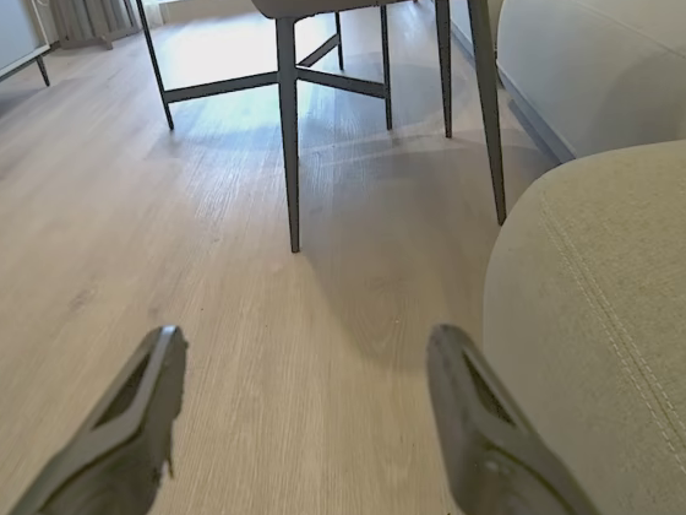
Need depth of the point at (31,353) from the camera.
973 millimeters.
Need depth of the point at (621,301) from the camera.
370 millimeters.
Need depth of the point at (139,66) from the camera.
2704 millimeters.
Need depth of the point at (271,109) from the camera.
1883 millimeters.
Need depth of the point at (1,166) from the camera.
1808 millimeters.
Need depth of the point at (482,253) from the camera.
1051 millimeters.
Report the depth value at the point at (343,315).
954 millimeters.
